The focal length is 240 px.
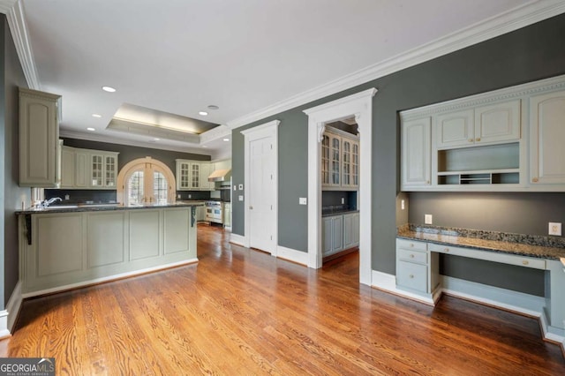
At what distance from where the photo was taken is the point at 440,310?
8.66 feet

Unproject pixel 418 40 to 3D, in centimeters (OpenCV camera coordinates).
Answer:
(150, -163, 269)

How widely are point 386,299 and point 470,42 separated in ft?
9.78

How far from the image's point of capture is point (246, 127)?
5492 mm

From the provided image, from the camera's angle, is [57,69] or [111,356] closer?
[111,356]

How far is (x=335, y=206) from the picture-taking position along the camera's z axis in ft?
17.9

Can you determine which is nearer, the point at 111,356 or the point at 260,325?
the point at 111,356

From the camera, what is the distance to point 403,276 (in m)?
2.95

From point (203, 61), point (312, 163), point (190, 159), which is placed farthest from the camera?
point (190, 159)

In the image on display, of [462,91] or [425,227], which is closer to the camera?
[462,91]

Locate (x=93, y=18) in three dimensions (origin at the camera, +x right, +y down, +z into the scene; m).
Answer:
(-1.83, -1.63, 2.35)

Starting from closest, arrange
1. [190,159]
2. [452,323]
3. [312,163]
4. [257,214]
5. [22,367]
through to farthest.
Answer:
[22,367]
[452,323]
[312,163]
[257,214]
[190,159]

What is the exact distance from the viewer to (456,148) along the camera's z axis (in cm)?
277

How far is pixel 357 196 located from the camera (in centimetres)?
568

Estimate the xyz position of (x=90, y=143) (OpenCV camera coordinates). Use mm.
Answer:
(-5582, -1296, 7082)

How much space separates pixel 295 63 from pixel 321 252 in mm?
2938

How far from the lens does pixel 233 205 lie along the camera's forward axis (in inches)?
233

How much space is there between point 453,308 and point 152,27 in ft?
14.3

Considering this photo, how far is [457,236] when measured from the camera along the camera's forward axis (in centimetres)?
293

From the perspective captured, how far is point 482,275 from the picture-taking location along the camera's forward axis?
2781 mm

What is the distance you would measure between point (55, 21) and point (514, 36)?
447 cm

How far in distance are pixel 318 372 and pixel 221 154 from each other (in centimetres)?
839

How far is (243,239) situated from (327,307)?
10.4 ft
